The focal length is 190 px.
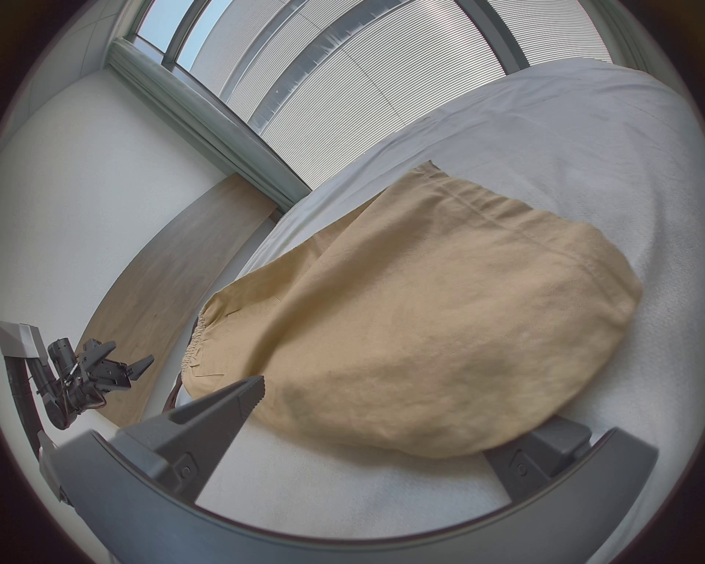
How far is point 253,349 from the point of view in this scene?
133 mm

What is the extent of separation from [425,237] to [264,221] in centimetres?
122.7

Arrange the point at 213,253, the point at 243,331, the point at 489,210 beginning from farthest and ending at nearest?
the point at 213,253, the point at 243,331, the point at 489,210

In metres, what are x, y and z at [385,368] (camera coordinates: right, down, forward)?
(0.013, 0.034, 0.071)

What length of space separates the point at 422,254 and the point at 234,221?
118.0 centimetres

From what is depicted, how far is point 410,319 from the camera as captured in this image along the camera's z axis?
3.25 inches

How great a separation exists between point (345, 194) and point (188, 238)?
0.894 meters

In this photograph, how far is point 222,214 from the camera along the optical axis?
937 millimetres

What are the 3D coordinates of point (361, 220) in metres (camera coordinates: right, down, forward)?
(0.008, -0.053, 0.160)

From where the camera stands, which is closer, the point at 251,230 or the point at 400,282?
the point at 400,282

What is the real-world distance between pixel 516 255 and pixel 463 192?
96 millimetres

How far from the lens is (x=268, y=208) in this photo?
117.1 cm

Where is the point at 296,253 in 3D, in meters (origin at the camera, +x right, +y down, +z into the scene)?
(-0.077, -0.040, 0.258)

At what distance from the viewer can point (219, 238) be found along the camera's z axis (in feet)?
2.926

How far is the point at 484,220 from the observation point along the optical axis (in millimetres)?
102

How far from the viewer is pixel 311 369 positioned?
9.5 centimetres

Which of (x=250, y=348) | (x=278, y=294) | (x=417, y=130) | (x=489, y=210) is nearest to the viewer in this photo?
(x=489, y=210)

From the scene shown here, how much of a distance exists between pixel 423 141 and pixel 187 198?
1.250 meters

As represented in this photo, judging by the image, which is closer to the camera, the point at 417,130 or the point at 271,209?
the point at 417,130

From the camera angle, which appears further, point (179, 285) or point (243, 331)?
point (179, 285)

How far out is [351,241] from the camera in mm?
144

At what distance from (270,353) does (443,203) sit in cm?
18.3

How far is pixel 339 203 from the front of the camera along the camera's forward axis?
15.39 inches
